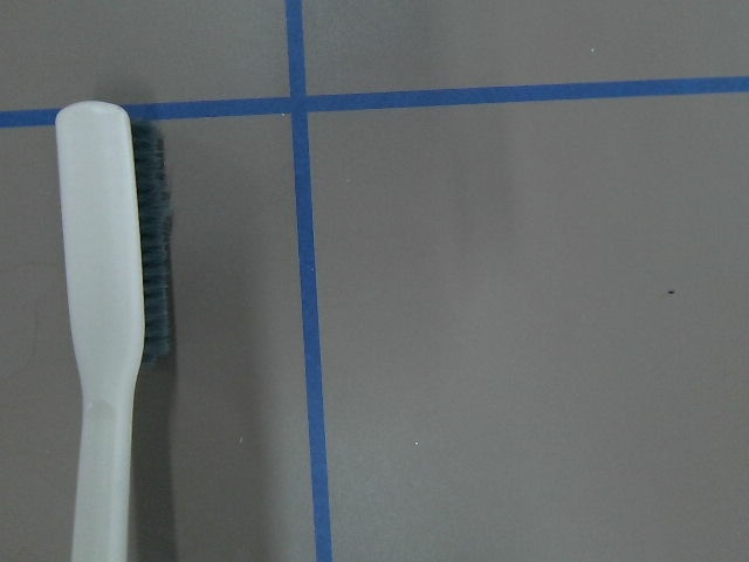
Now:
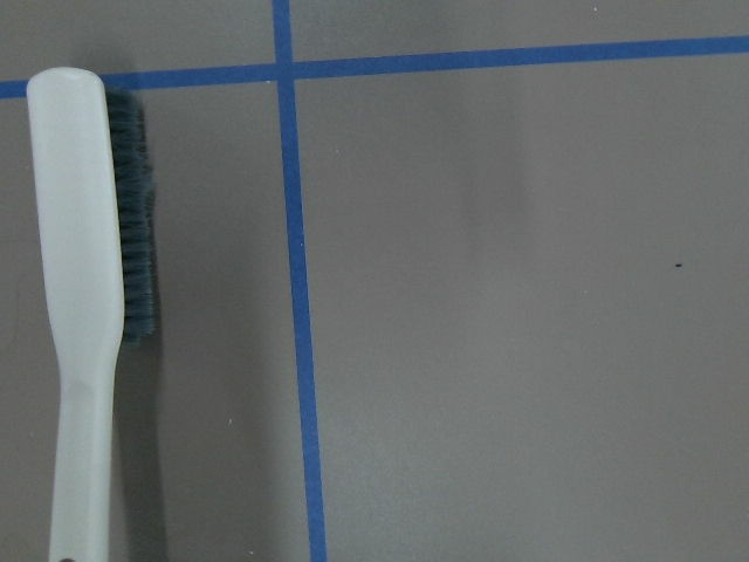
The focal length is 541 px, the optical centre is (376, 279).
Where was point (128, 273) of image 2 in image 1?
[147, 296]
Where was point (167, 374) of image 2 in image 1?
[181, 393]
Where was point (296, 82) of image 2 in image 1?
[309, 114]
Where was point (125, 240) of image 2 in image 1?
[145, 265]
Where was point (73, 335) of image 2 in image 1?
[94, 356]
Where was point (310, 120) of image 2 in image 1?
[322, 150]
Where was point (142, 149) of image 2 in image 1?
[161, 177]
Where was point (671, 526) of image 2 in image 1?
[665, 542]
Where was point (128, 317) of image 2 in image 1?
[146, 339]
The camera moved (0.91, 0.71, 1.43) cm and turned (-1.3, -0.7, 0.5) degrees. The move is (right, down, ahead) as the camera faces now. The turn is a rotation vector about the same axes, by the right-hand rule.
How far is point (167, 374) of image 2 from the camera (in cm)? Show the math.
Match in image 1: (181, 393)
Lens distortion: small
Corrected for the turn = (181, 393) rotated by (1.3, 0.7, -0.5) degrees = (190, 381)
Shift in x = 190 - 167 = 23 px
Pixels from centre = 190 - 376 = -186 px
Depth = (focal length * move right - pixels from centre * move ahead) / shift = (541 * 0.91 - (-186) * 1.43) / 23 = (492.31 - (-265.98)) / 23 = 758.29 / 23 = 33.0 cm
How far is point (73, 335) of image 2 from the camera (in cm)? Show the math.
Match in image 1: (94, 356)
Lens distortion: small
Corrected for the turn = (94, 356) rotated by (1.3, 0.7, -0.5) degrees = (104, 345)
Shift in x = 104 - 73 = 31 px
Pixels from centre = 104 - 376 = -272 px
Depth = (focal length * move right - pixels from centre * move ahead) / shift = (541 * 0.91 - (-272) * 1.43) / 31 = (492.31 - (-388.96)) / 31 = 881.27 / 31 = 28.4 cm
